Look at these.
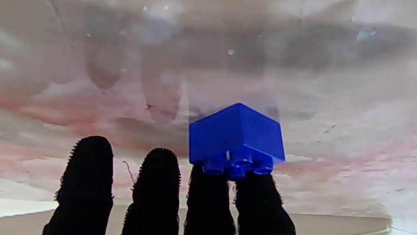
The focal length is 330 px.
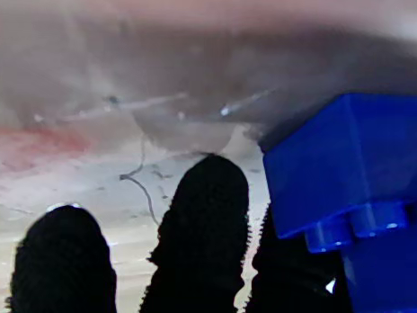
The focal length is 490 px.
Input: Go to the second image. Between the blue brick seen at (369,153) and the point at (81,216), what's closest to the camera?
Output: The blue brick seen at (369,153).
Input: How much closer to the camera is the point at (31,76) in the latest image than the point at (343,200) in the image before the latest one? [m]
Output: 0.271 m.
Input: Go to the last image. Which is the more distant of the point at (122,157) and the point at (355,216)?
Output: The point at (122,157).
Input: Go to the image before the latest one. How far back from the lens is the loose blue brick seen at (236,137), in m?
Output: Approx. 0.127 m.
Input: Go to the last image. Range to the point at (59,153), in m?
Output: Approx. 0.094 m.
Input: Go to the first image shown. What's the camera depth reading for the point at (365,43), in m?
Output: Approx. 0.115 m.
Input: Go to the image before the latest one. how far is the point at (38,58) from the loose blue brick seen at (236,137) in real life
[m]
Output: Approx. 0.077 m.
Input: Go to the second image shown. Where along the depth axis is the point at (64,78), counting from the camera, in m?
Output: Approx. 0.069 m.
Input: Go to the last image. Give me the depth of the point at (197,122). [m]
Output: Approx. 0.087 m.
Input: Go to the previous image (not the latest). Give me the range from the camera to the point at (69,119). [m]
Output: Approx. 0.159 m.
